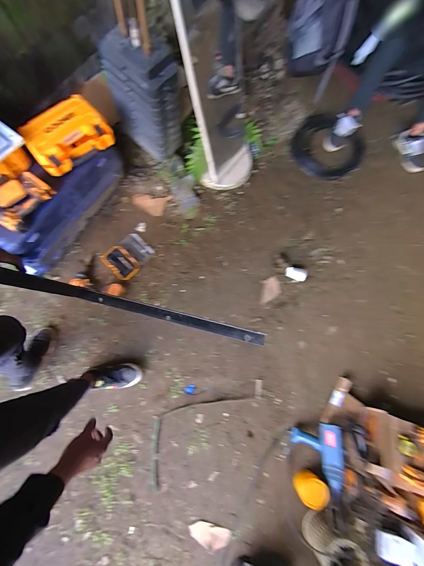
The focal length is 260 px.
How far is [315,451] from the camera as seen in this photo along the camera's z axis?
3.836 ft

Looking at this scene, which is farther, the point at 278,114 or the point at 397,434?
the point at 278,114

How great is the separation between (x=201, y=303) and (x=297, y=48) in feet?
4.017

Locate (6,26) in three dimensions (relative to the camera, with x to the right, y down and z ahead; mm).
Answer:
(-890, -1109, 1136)

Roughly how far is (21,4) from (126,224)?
3.357ft

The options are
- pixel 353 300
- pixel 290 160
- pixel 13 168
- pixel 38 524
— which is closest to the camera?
pixel 38 524

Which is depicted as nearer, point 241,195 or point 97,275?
point 97,275

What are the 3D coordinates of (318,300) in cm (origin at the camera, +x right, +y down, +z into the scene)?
(55.3, 9.3, 136.4)

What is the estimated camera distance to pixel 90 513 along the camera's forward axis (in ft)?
3.588

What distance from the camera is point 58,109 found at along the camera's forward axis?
1.121m

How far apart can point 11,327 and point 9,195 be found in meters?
0.630

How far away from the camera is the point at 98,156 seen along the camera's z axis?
4.002ft

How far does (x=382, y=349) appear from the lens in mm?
1315

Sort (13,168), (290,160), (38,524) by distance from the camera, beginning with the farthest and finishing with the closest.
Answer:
1. (290,160)
2. (13,168)
3. (38,524)

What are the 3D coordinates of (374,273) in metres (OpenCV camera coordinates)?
(0.849, -0.050, 1.373)

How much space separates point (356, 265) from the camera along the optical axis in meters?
1.392

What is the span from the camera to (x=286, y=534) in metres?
1.111

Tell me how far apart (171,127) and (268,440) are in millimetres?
1533

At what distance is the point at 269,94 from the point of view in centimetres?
162.4

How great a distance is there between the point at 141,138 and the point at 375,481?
193.8cm

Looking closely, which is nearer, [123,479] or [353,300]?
[123,479]

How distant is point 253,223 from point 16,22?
1.390m

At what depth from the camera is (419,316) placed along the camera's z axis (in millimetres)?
1339
